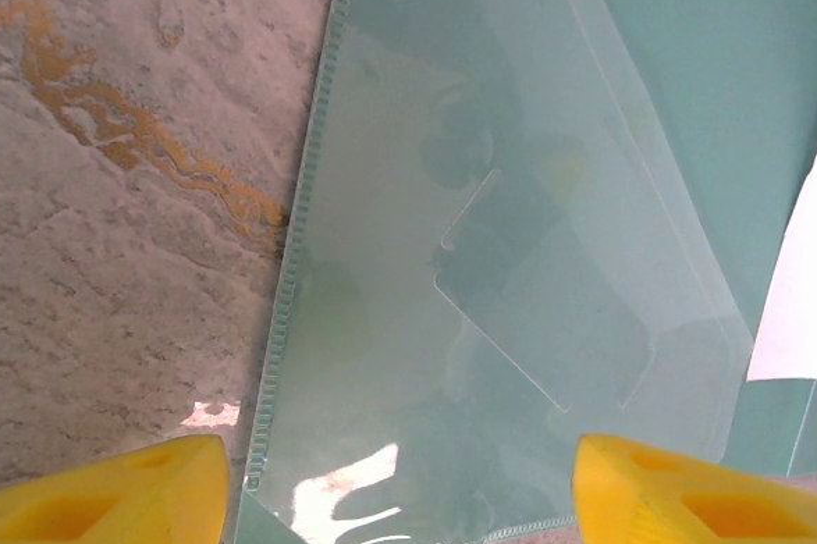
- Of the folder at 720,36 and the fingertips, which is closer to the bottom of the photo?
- the fingertips
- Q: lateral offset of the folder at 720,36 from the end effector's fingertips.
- right: 92 millimeters
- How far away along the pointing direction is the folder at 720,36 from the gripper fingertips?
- roughly 101 millimeters
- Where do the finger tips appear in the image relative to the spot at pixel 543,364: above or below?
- below
